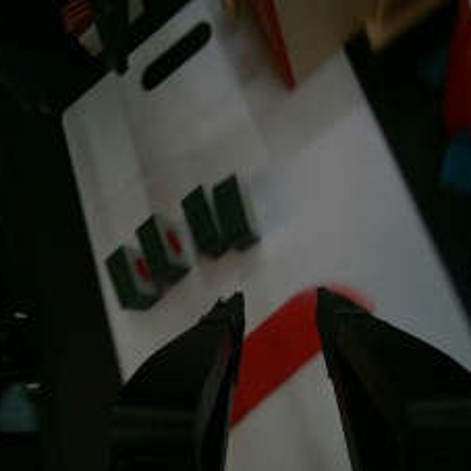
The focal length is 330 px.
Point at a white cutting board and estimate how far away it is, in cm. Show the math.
Pixel: (324, 183)
Endpoints: (107, 310), (400, 176)
Span in pixels = √((400 - 107)² + (310 - 176)²) = 322 px
True span ≈ 27.6 cm
Distance from the camera = focal length × true span / span in pixels = 330 × 27.6 / 322 = 28.3 cm
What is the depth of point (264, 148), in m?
0.286
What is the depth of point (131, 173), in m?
0.322
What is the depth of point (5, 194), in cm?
36.7
